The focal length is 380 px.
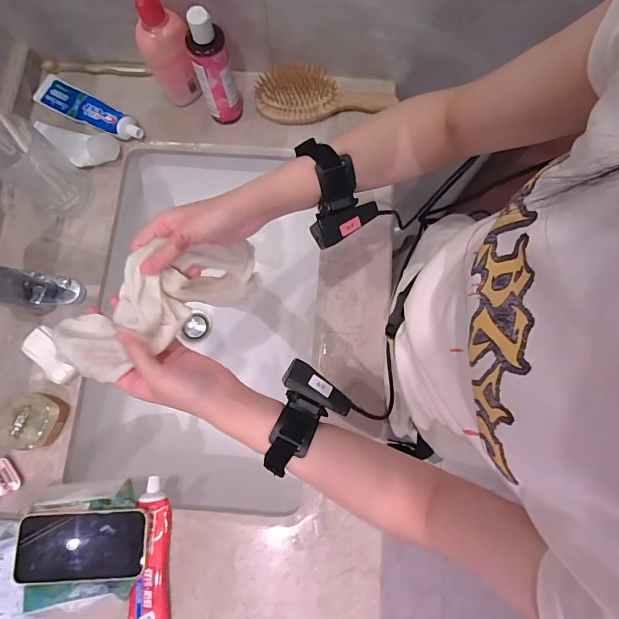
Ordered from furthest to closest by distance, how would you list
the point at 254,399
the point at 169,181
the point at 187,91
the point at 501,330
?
the point at 169,181 → the point at 187,91 → the point at 254,399 → the point at 501,330

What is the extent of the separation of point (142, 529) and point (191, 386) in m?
0.267

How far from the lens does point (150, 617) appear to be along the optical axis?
1.456 feet

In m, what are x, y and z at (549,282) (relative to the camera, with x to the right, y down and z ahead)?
(0.129, -0.015, 0.204)

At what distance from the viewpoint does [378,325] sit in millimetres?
530

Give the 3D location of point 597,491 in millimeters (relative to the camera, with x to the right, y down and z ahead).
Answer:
(129, 81, 172)

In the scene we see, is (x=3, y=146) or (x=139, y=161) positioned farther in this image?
(x=139, y=161)

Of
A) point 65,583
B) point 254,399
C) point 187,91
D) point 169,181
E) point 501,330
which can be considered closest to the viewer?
point 501,330

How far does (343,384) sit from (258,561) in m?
0.237

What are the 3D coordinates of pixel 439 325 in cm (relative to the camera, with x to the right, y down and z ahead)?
(12.3, 1.5, 36.0)

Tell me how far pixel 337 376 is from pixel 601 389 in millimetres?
366

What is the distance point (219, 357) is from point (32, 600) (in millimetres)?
382

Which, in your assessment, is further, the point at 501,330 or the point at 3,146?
the point at 3,146

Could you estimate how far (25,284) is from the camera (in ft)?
1.301

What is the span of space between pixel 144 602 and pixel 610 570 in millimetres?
483

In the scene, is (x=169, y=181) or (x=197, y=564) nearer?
(x=197, y=564)

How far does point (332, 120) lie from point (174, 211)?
1.151 ft

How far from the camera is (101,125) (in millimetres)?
582

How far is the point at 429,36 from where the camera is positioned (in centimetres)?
52.7

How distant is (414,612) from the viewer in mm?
1348

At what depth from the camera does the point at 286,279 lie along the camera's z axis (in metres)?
0.677

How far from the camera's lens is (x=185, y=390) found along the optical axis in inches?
13.18

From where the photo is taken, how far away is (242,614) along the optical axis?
0.460m
